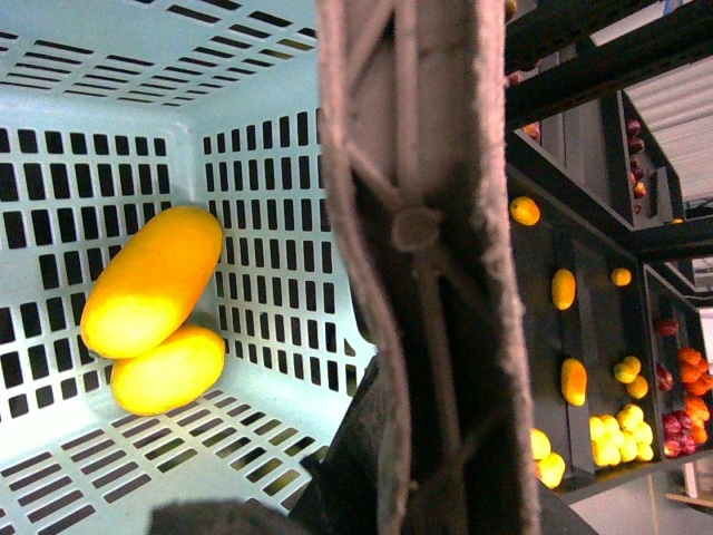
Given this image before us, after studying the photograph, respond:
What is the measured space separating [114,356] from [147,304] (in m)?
0.039

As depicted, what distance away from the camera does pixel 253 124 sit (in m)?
0.287

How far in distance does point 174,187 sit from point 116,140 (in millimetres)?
48

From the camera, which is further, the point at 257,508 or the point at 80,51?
the point at 80,51

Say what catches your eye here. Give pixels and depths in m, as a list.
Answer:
- longer mango [150,280]: 0.266 m
- shorter lemon [168,369]: 0.286 m

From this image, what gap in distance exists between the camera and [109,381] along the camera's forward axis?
11.96 inches

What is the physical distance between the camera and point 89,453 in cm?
26.5

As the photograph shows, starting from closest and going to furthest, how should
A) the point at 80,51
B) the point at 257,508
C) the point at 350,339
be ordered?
the point at 257,508, the point at 80,51, the point at 350,339

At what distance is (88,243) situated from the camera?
284 mm

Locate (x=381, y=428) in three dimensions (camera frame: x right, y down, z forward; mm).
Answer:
(5, 28, 80)

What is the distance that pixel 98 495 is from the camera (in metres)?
0.234

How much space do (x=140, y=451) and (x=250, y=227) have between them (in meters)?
0.157

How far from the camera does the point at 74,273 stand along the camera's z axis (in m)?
0.280

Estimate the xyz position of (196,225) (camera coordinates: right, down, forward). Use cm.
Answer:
(-10.5, -3.1, 29.3)

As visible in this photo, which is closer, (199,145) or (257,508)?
(257,508)

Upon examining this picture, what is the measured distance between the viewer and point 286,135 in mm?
273

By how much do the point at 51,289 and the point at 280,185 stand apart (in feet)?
0.510

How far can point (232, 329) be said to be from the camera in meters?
0.348
